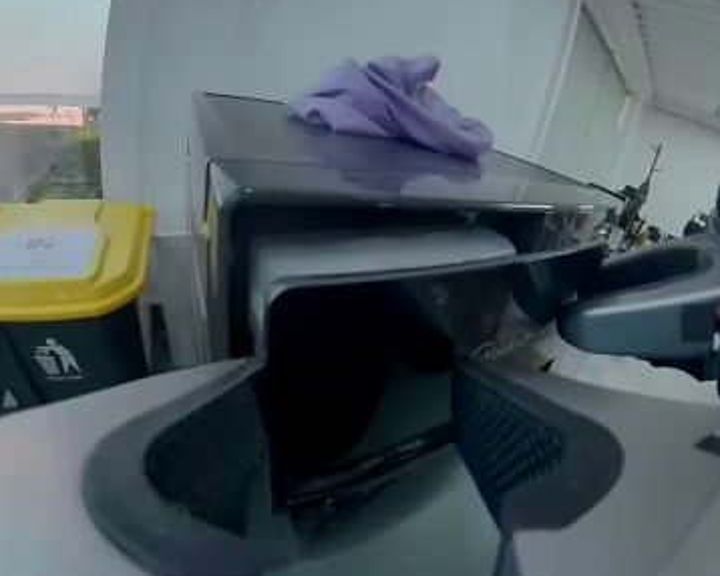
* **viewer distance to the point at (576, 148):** 266.4 centimetres
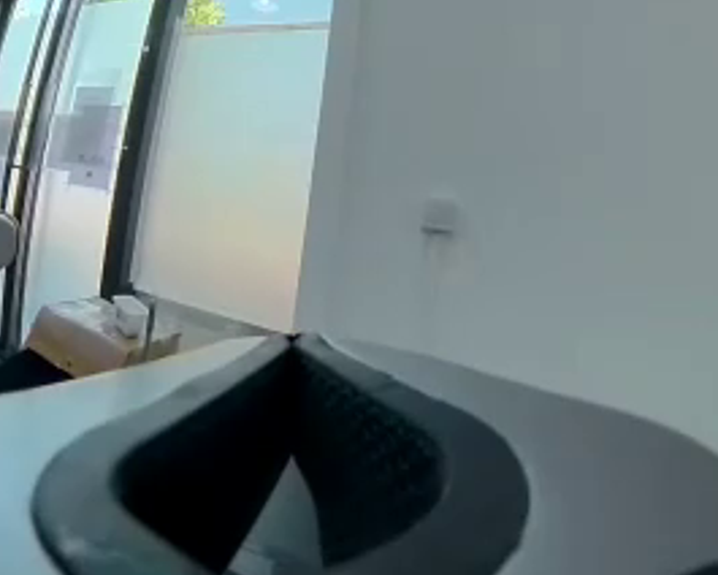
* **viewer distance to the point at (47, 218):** 175.0 centimetres
